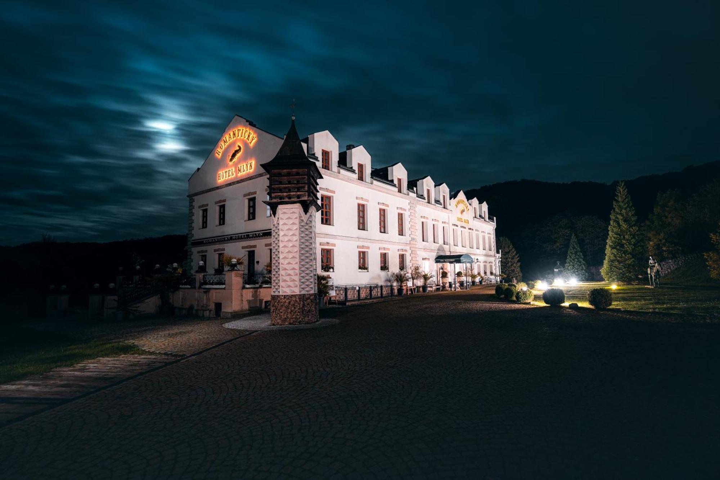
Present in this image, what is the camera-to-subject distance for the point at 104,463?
388cm

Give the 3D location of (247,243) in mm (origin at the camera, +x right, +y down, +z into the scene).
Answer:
(-7636, 244, 24609)

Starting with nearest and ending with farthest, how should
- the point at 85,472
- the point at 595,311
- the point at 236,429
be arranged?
1. the point at 85,472
2. the point at 236,429
3. the point at 595,311

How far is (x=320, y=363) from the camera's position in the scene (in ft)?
25.4

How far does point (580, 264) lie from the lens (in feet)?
179

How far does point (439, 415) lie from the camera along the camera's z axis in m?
4.78

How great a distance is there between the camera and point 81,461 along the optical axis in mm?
3953

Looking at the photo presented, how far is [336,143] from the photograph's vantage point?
2539 centimetres

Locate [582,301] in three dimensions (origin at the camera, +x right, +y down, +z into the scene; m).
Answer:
(12.21, 3.39, 19.94)

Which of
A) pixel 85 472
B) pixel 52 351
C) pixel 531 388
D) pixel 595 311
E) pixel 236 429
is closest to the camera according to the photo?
pixel 85 472

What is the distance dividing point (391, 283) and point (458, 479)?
26345 mm

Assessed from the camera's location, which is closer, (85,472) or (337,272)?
(85,472)

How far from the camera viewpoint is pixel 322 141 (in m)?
24.5

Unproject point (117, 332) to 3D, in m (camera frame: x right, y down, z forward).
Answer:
(-9.35, 3.56, 14.03)

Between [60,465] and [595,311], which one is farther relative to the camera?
[595,311]

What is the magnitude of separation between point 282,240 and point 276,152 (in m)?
10.6

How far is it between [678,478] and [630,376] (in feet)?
11.5

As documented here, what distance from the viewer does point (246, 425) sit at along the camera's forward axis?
4.68 metres

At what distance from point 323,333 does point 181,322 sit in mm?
8456

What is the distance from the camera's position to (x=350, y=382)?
6.34 m

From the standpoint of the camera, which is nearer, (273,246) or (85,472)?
(85,472)

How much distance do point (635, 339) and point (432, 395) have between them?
7.15 metres

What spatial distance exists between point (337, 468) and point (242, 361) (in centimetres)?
530
